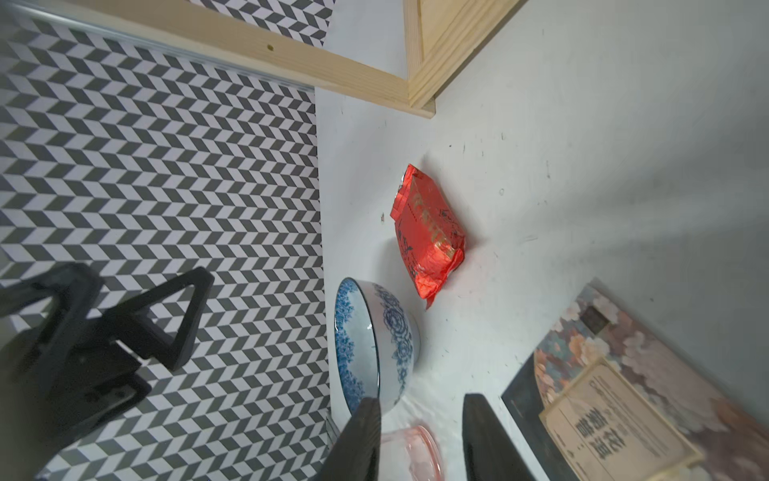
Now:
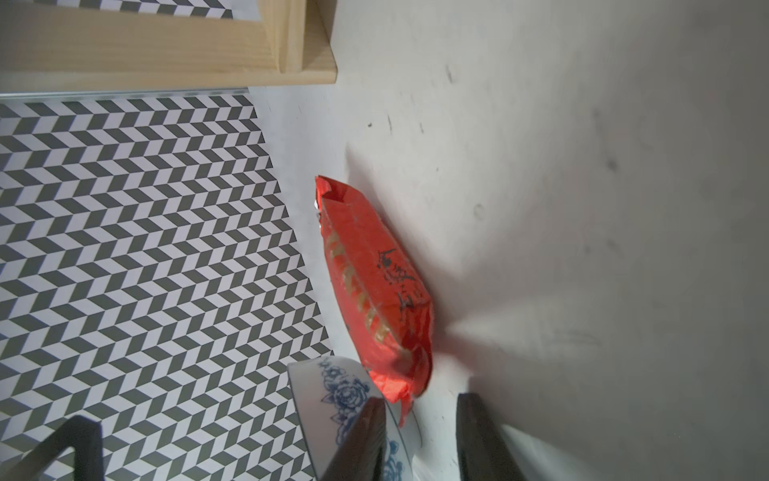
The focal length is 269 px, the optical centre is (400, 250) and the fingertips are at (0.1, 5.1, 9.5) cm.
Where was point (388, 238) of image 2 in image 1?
[445, 205]
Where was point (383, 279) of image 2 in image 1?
[443, 220]
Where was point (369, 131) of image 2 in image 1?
[448, 149]
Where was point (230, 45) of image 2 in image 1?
[392, 87]
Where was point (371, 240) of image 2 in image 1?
[436, 203]
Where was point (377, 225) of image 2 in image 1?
[440, 197]
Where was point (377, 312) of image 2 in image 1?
[441, 231]
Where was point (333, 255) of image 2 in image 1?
[417, 204]
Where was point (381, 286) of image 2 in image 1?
[442, 222]
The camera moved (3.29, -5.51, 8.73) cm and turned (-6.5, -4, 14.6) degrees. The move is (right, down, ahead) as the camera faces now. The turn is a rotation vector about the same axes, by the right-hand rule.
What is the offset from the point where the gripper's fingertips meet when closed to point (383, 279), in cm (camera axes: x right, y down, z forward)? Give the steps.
Same point in image 1: (443, 220)
Lens distortion: small
Without the rotation = (443, 220) rotated by (6.5, 4, -14.6) degrees = (450, 176)
Parallax in y = 176 − 279 = -103 px
Pixels from centre = 176 − 250 = -74 px
Depth = (focal length × move down − pixels from centre × move ahead) / parallax = (269 × (-5.51) − (-74) × 8.73) / (-103) = (-1482.19 − (-646.02)) / (-103) = -836.17 / (-103) = 8.1 cm
Right of the camera = (x − centre x) × depth / focal length = (383 − 400) × 8.1 / 269 = -0.5 cm
Down from the camera = (y − centre y) × depth / focal length = (279 − 250) × 8.1 / 269 = 0.9 cm
From the fingertips = (right, down, depth) − fingertips = (-0.5, 0.9, 8.1) − (0.1, 5.1, 9.5) = (-0.6, -4.2, -1.4) cm
Between the fingers? no
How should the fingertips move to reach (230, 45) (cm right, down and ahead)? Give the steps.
Same point in image 1: (392, 87)
Lens distortion: small
Without the rotation = (392, 87) rotated by (6.5, 4, -14.6) degrees = (363, 49)
Parallax in x = 363 − 230 = 133 px
Pixels from centre = 363 − 400 = -37 px
Depth = (focal length × move right − pixels from centre × move ahead) / parallax = (269 × 3.29 − (-37) × 8.73) / 133 = (885.01 − (-323.01)) / 133 = 1208.02 / 133 = 9.1 cm
Right of the camera ≈ -5.8 cm
Down from the camera ≈ -6.5 cm
From the fingertips = (right, down, depth) − fingertips = (-5.8, -6.5, 9.1) − (0.1, 5.1, 9.5) = (-5.9, -11.6, -0.4) cm
Between the fingers? no
